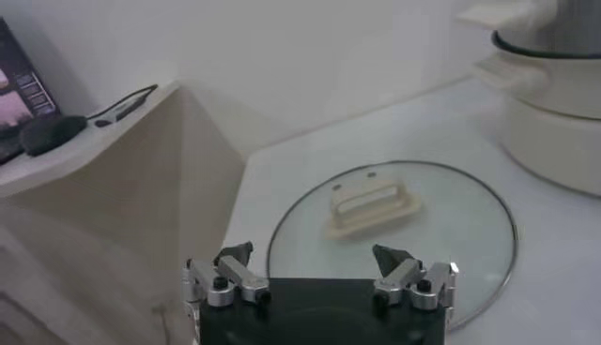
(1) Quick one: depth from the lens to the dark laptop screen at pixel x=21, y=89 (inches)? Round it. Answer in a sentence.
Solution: From the lens, the dark laptop screen at pixel x=21, y=89 is about 23 inches away.
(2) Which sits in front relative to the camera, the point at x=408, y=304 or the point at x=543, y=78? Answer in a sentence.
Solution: For the point at x=408, y=304 versus the point at x=543, y=78, closer to the camera is the point at x=408, y=304.
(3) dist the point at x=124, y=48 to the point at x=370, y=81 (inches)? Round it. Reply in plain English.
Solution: Straight-line distance, the point at x=124, y=48 to the point at x=370, y=81: 19 inches.
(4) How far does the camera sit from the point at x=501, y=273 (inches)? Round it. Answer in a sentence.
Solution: The depth at the point at x=501, y=273 is 11 inches.
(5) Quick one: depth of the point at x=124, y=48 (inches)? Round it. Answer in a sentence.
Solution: From where the picture was taken, the point at x=124, y=48 is about 24 inches away.
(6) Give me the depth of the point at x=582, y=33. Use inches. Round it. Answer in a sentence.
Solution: The image puts the point at x=582, y=33 at a depth of 9 inches.
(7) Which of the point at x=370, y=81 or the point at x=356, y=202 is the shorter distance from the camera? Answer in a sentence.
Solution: Between the point at x=370, y=81 and the point at x=356, y=202, the lens is nearest to the point at x=356, y=202.
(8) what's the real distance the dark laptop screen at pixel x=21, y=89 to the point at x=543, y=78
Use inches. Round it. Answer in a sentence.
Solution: A straight line from the dark laptop screen at pixel x=21, y=89 to the point at x=543, y=78 would be 32 inches long.
